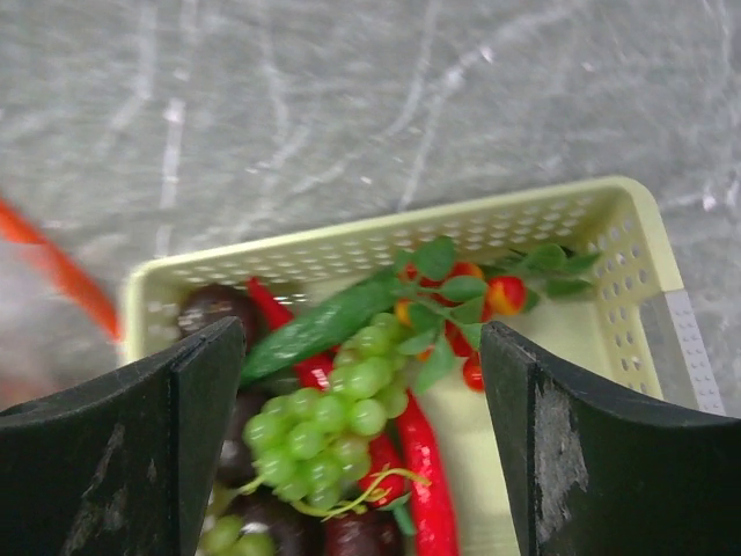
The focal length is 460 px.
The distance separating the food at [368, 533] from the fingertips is 159 mm.
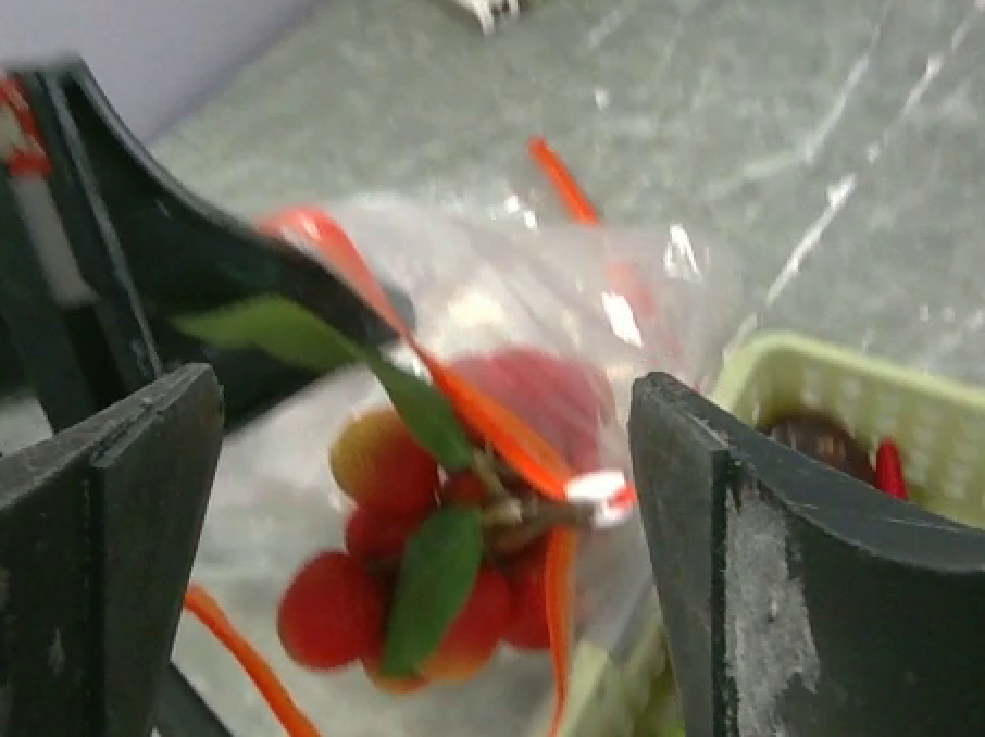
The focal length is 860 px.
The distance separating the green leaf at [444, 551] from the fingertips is 119 mm.
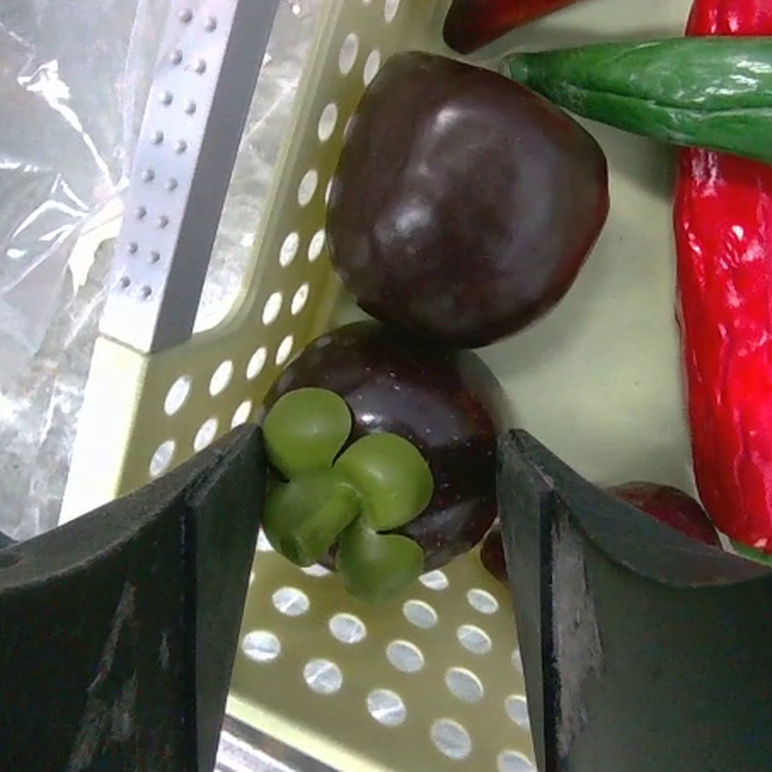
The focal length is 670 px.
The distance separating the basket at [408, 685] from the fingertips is 56 mm.
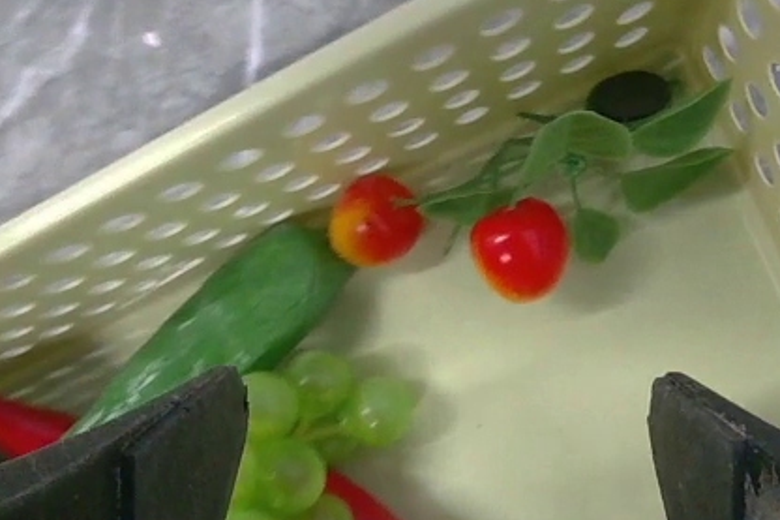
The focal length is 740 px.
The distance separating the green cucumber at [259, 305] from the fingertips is 69 mm.
